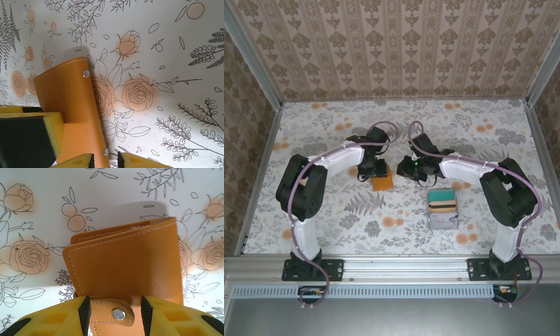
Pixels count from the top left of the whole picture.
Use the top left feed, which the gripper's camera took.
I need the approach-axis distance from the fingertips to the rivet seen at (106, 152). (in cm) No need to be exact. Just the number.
5

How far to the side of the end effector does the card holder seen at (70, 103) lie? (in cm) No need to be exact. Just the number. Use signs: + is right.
-3

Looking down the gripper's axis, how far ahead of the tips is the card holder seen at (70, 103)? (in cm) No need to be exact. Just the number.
6

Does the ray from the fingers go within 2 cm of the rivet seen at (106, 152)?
No

